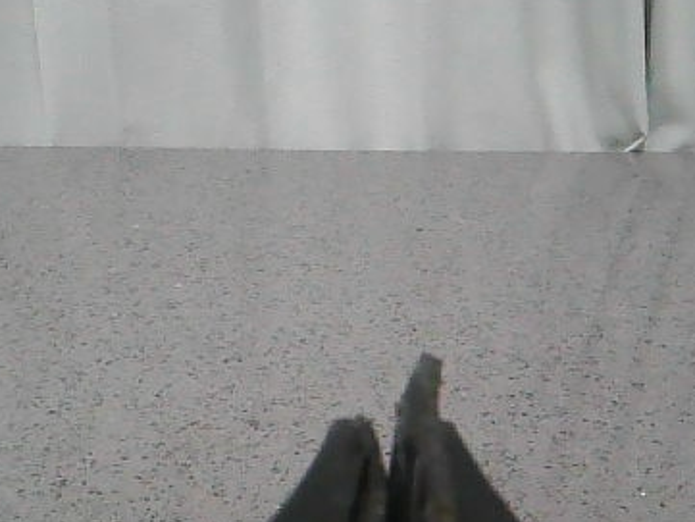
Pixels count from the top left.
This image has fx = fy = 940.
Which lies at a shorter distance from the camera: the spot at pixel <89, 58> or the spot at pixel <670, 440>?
The spot at pixel <670, 440>
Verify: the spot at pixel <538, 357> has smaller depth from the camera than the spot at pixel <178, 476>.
Nope
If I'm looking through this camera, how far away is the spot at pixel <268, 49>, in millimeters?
Approx. 812 mm
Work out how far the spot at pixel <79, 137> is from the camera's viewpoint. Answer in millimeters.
Approx. 832 mm
